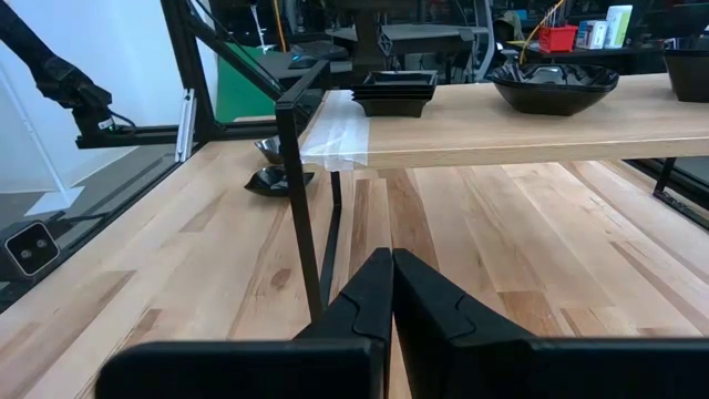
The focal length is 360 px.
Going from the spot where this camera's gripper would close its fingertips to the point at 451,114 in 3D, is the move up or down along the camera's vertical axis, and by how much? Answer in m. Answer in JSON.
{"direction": "up", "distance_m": 0.086}

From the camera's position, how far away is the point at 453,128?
0.25m

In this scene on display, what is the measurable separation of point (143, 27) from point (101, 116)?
203.1cm

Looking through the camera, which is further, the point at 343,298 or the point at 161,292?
the point at 161,292

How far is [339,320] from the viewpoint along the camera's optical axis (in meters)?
0.06

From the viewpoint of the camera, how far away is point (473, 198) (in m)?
0.47

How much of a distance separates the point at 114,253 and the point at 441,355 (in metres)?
0.46

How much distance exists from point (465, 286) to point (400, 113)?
0.543 feet

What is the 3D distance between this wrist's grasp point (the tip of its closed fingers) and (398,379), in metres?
0.18

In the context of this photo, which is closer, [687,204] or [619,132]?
[619,132]

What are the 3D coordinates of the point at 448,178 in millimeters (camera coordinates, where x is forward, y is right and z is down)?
(524, 132, -32)

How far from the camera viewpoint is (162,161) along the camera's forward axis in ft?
2.21

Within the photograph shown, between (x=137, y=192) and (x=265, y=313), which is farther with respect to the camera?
(x=137, y=192)

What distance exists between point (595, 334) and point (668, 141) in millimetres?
148

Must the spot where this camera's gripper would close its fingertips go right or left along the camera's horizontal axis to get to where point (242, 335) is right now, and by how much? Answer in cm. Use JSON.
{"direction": "left", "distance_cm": 10.4}

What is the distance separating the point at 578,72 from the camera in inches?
10.98

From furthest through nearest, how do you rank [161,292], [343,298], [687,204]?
[687,204] > [161,292] > [343,298]

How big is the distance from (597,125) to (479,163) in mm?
93

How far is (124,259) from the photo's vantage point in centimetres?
39.7

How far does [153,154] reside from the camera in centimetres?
71.1

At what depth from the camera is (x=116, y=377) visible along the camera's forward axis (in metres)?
0.04

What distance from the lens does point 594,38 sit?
233.4 cm

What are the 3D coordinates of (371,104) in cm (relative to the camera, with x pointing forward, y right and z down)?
(28.0, 1.1, -7.5)

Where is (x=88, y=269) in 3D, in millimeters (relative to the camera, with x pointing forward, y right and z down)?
(385, -290, 74)

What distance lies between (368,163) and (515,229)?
24.9cm

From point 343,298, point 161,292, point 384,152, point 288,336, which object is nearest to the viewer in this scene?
point 343,298

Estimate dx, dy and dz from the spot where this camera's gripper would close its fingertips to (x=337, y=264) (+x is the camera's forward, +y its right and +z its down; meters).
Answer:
(0.258, -0.030, 0.046)
